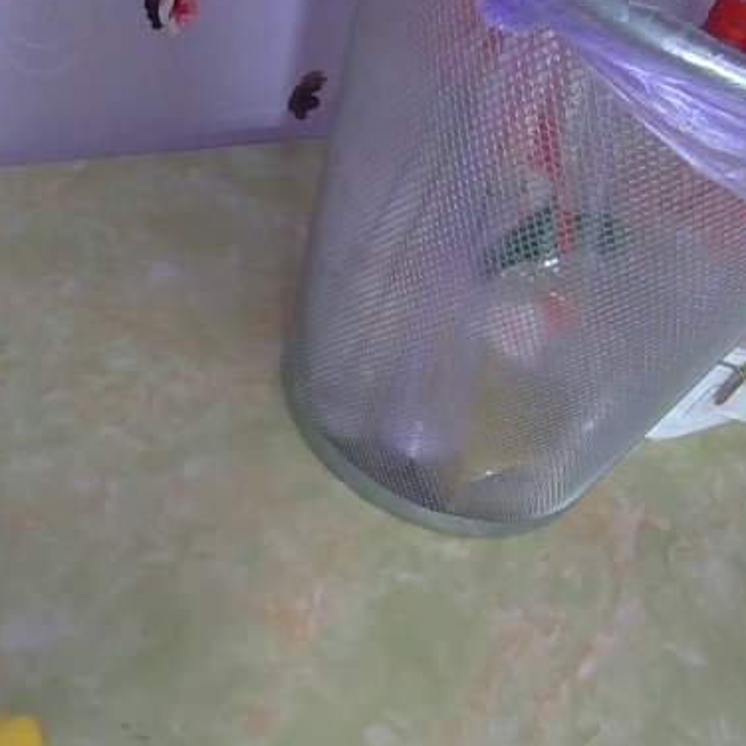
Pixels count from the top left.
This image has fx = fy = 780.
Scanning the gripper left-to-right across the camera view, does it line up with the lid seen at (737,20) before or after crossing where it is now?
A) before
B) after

B

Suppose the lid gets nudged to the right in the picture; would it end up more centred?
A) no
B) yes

A

